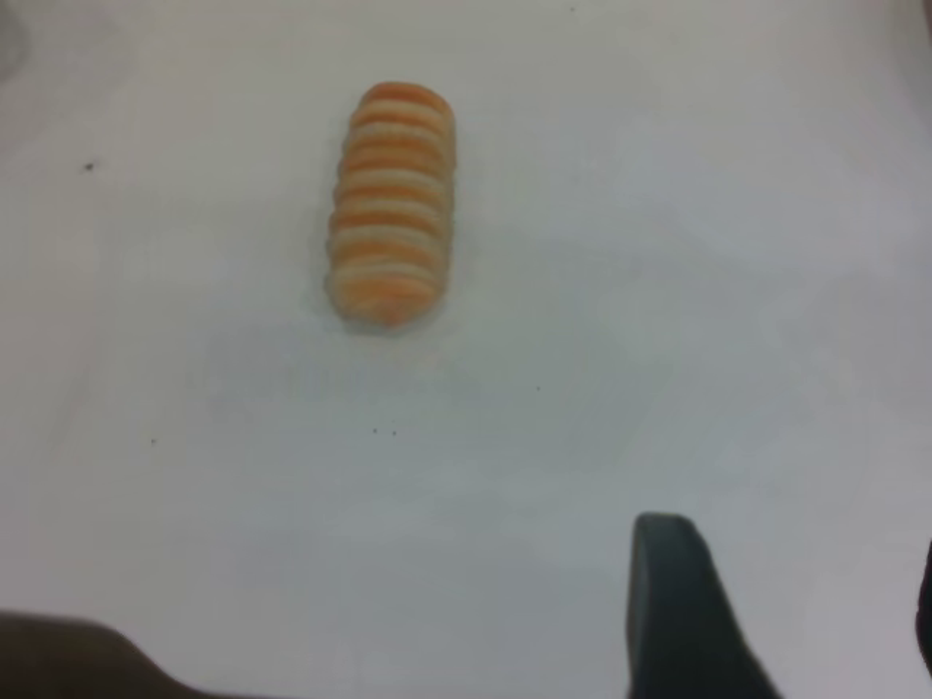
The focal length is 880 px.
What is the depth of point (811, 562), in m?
0.434
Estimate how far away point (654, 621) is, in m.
0.096
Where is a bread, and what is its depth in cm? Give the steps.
Position in the image: (393, 195)
Opposite edges: (335, 201), (451, 208)
Apparent size = √((451 − 335)² + (208 − 201)²) = 116 px
Physical size ≈ 6.3 cm
Depth = focal length × physical size ÷ apparent size = 880 × 6.3 ÷ 116 = 47.8 cm
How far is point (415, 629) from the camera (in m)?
0.409
